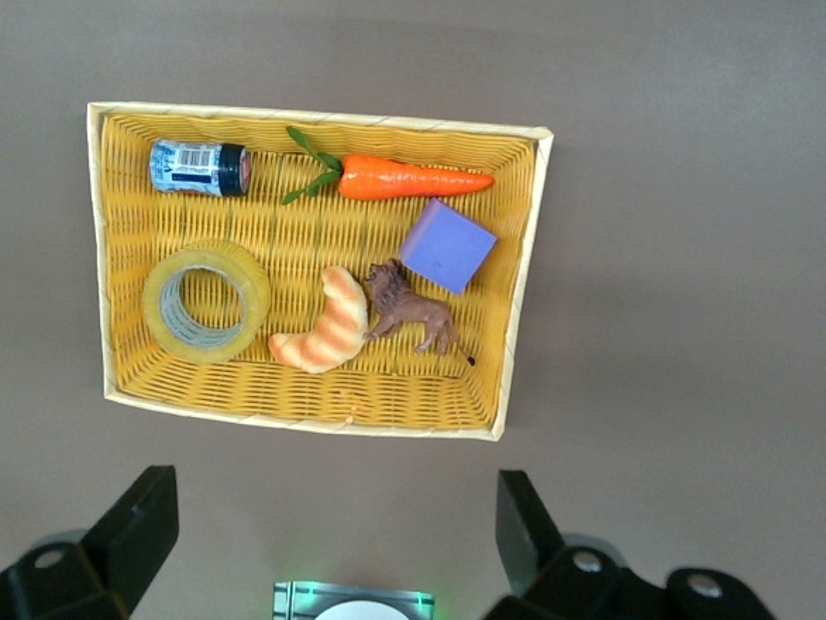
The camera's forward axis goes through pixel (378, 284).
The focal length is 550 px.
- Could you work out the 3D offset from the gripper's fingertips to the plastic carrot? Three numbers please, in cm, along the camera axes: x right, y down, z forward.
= [-0.2, -15.6, 32.8]
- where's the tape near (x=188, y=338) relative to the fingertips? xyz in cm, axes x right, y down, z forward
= [-17.4, -0.6, 36.5]
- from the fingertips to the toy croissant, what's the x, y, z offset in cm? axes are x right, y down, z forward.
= [-3.0, -0.6, 37.0]
